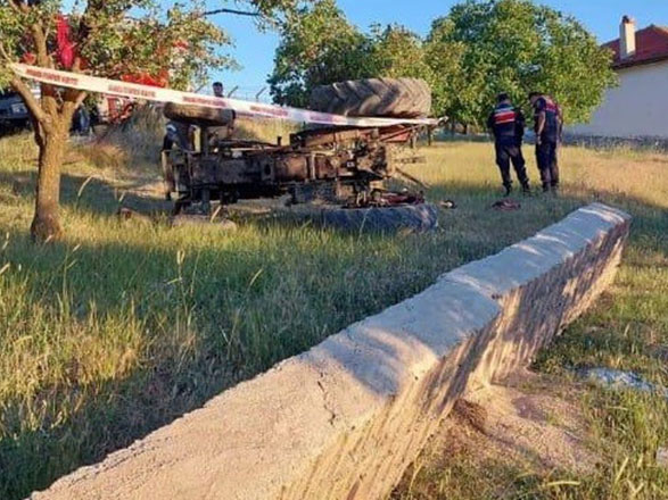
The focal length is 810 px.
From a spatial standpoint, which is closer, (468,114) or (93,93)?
(93,93)

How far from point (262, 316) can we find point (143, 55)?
3.34 m

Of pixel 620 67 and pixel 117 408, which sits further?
pixel 620 67

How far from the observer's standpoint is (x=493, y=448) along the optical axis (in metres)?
3.30

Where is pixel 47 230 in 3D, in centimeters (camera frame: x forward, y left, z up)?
(643, 225, 16)

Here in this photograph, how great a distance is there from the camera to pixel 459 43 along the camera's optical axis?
27757mm

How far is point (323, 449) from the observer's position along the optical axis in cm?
228

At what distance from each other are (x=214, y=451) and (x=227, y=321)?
1.81 metres

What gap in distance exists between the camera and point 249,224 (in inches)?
299

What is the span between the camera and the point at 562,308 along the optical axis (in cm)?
513

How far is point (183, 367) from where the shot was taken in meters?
3.41

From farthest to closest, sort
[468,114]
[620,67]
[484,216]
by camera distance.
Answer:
[620,67], [468,114], [484,216]

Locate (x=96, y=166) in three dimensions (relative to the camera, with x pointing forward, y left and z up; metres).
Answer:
(12.87, 3.73, 1.31)

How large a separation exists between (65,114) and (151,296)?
3.05 metres

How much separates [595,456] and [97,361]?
203 cm

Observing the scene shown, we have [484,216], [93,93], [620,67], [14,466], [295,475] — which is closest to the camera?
[295,475]

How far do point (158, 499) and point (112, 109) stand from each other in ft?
44.6

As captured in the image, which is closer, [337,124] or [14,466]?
[14,466]

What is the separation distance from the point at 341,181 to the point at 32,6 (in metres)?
3.17

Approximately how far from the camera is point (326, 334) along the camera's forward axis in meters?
3.96

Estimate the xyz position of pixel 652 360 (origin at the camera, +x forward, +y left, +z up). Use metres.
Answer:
(4.46, -1.76, -0.61)

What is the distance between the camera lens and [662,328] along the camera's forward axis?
16.9 ft

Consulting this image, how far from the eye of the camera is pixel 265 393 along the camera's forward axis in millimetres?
2649
